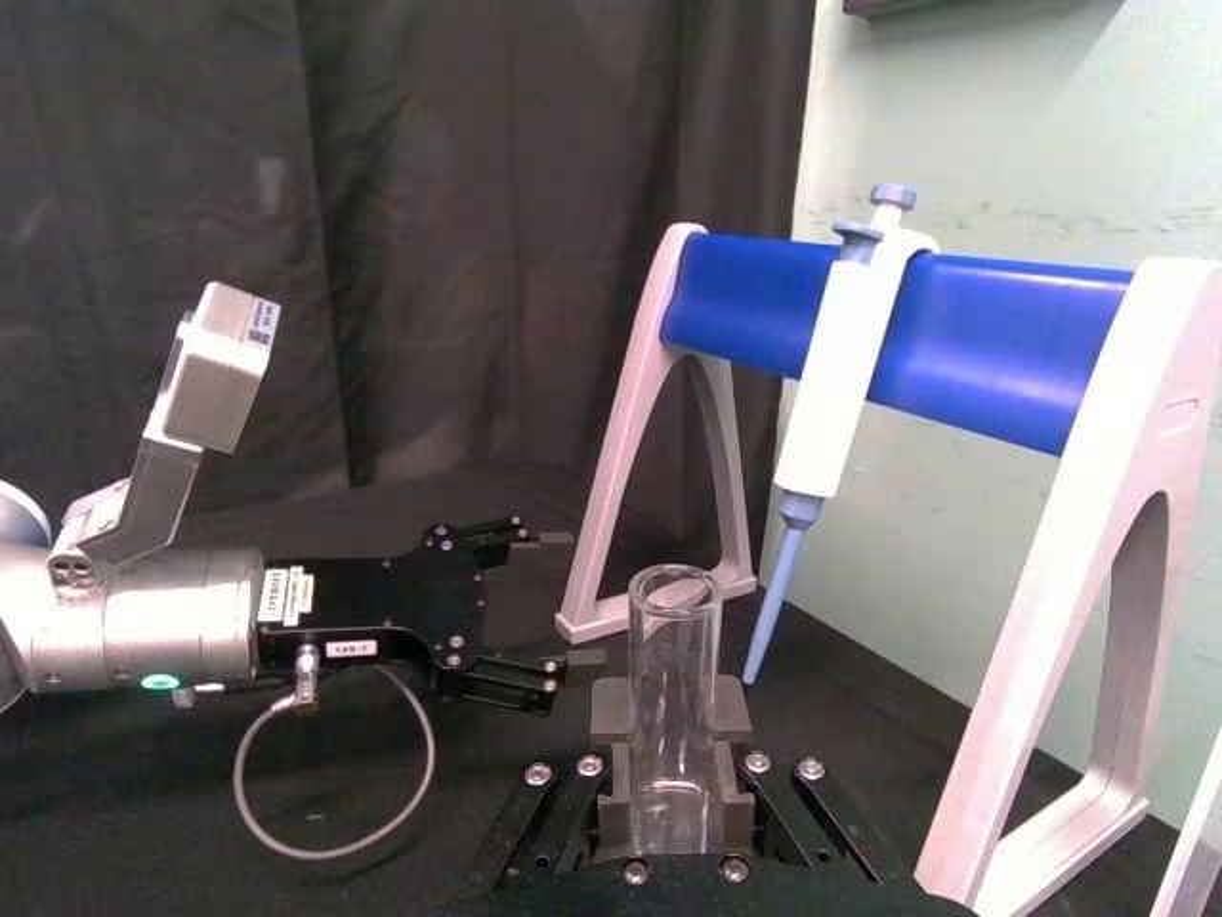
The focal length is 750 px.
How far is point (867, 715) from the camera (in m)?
0.465
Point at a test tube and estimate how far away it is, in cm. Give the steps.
Pixel: (673, 597)
Opposite edges: (632, 709), (711, 709)
Apparent size = 711 - 632 = 79 px
True size ~ 1.5 cm
Distance = focal length * true size / apparent size = 750 * 1.5 / 79 = 14.2 cm
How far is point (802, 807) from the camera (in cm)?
13.2
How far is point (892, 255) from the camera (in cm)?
31.9
